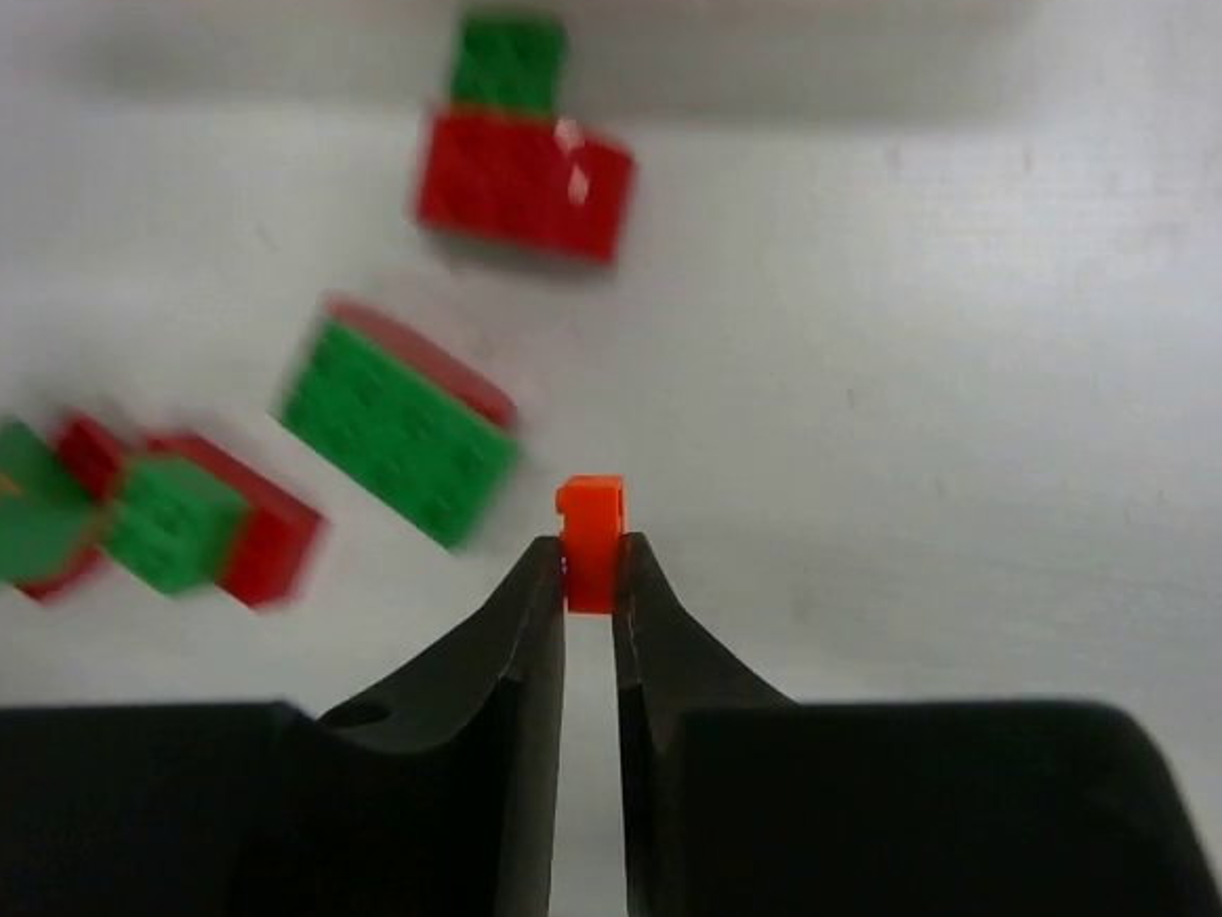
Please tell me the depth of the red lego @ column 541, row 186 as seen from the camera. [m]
About 0.216 m.
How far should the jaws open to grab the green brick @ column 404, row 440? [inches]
Around 1.2 in, I'd say.
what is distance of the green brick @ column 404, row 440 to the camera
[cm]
It's 20.6 cm away.
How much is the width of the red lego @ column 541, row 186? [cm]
I'd put it at 3.2 cm.
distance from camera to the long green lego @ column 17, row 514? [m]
The long green lego @ column 17, row 514 sits about 0.249 m away.
